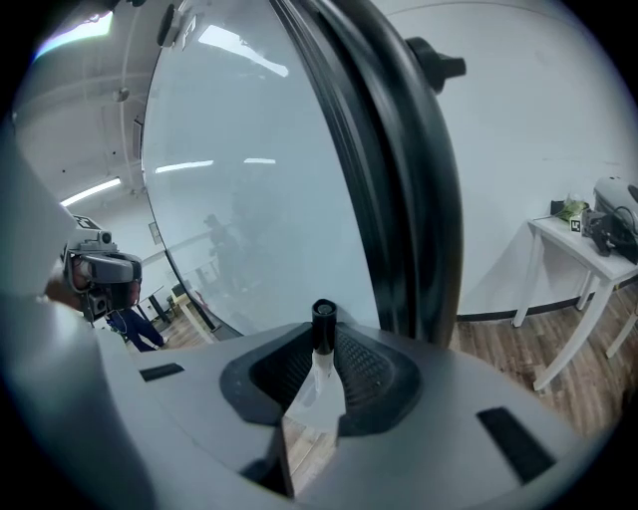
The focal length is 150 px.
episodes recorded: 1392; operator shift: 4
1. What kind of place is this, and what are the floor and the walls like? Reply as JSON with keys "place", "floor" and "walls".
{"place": "indoor room", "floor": "wood-look planks", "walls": "white"}
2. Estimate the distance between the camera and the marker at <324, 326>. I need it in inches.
about 4.1 inches
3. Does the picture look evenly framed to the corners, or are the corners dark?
The corners are dark, as with a fisheye lens.
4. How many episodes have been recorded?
1392 episodes
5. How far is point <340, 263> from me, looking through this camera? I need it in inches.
about 3.4 inches
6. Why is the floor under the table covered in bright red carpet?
It isn't; it's wood-look flooring.
